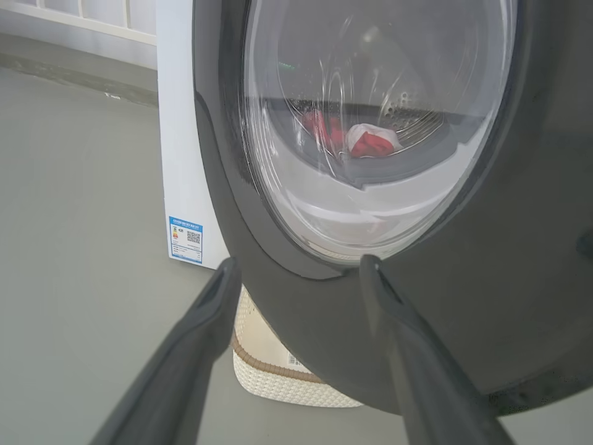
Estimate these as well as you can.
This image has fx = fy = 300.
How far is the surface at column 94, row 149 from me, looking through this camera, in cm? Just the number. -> 94.5
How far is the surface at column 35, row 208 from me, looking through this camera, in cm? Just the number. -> 70.6
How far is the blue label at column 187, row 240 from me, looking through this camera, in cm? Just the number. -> 61.3
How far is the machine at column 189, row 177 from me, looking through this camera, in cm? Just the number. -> 52.5
